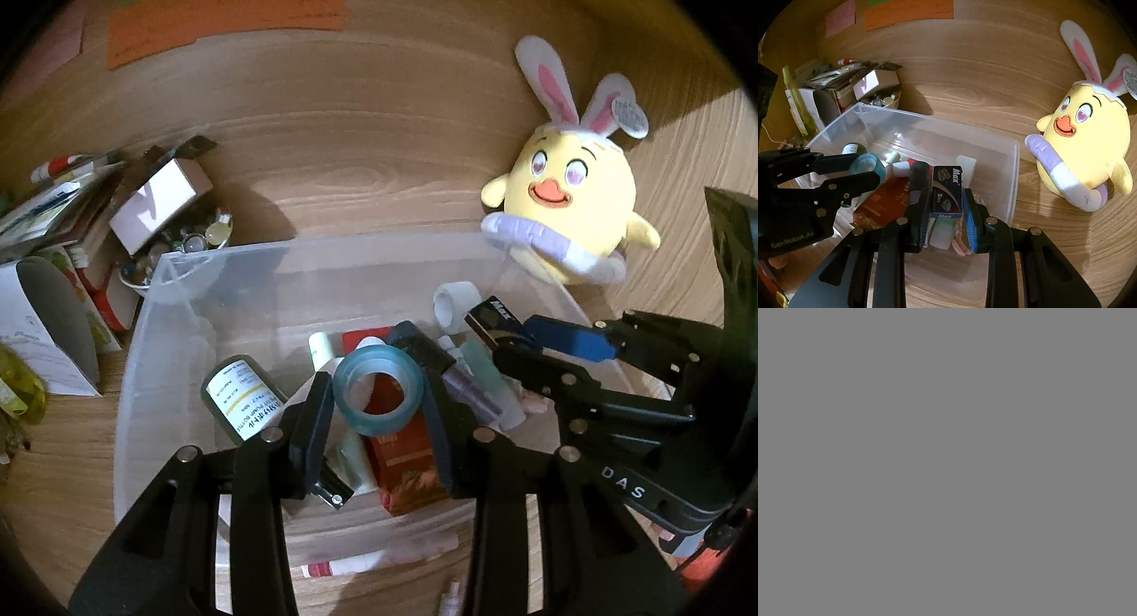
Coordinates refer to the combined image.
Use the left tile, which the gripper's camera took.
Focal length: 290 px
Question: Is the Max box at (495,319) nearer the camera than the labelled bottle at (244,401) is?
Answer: No.

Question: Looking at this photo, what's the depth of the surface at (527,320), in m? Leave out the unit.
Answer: 0.159

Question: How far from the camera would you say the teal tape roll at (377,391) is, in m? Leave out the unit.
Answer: 0.159

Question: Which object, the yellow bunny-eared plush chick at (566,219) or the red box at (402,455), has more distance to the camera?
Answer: yellow bunny-eared plush chick

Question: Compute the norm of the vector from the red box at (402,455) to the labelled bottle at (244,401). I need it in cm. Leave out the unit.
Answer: 8.2

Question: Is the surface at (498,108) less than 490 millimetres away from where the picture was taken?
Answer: Yes.

